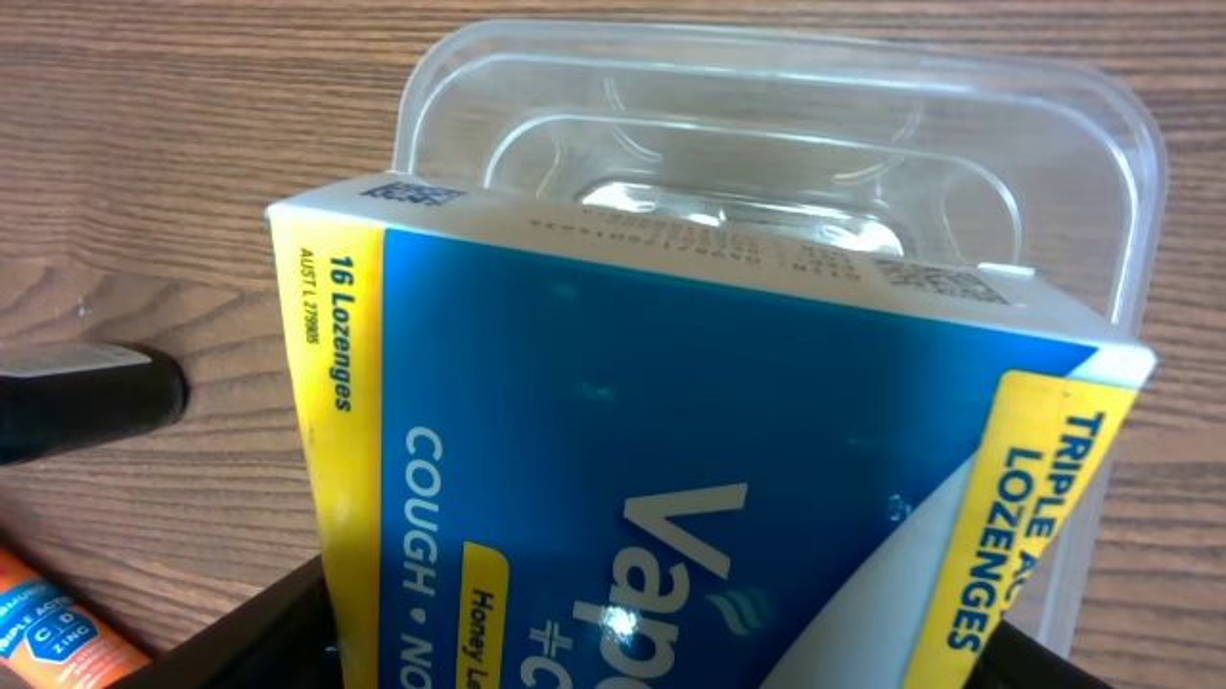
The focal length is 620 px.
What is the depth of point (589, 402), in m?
0.059
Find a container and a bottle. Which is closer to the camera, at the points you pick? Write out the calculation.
Container: pixel (939, 155), depth ≈ 19.3 cm
Bottle: pixel (90, 393), depth ≈ 21.4 cm
Comparison: 19.3 < 21.4
Answer: container
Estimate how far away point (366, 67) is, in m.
0.228
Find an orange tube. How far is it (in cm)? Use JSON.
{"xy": [62, 649], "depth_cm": 24.6}
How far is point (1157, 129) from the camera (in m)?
0.181
